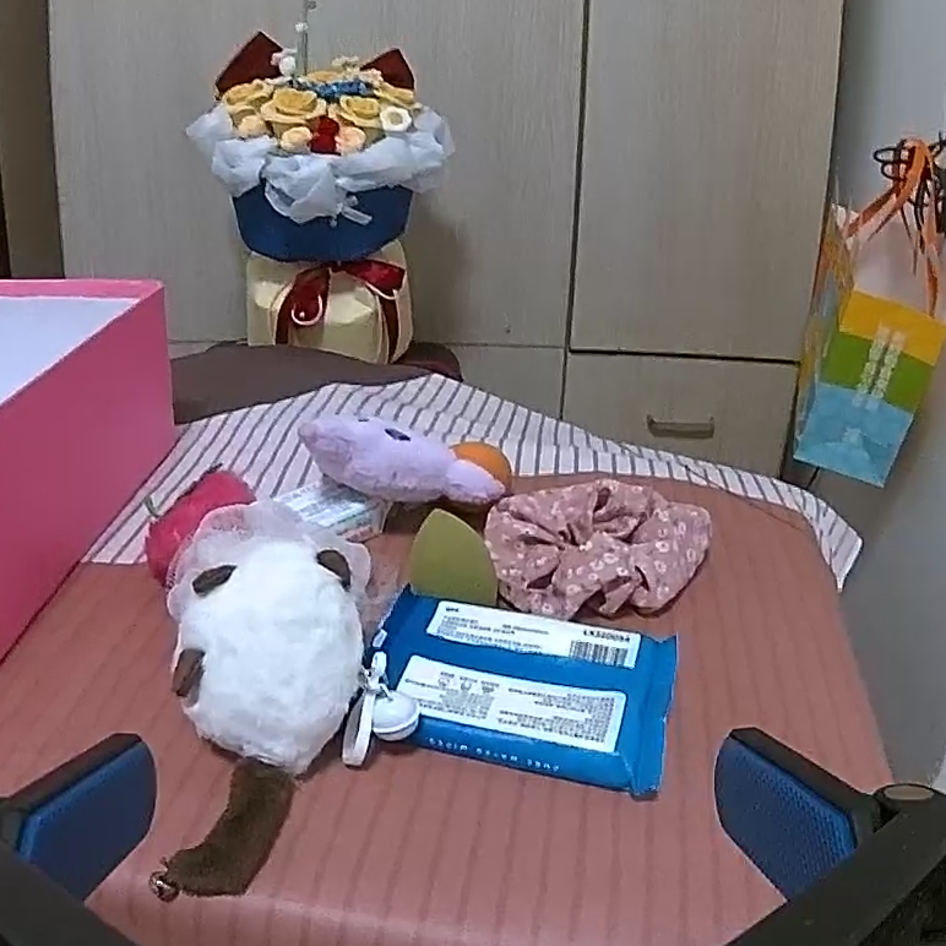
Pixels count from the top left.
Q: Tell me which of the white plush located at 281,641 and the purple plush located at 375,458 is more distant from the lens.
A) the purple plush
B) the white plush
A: A
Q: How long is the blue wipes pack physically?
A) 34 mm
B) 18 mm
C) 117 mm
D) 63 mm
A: C
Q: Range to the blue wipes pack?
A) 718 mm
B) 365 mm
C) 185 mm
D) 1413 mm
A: B
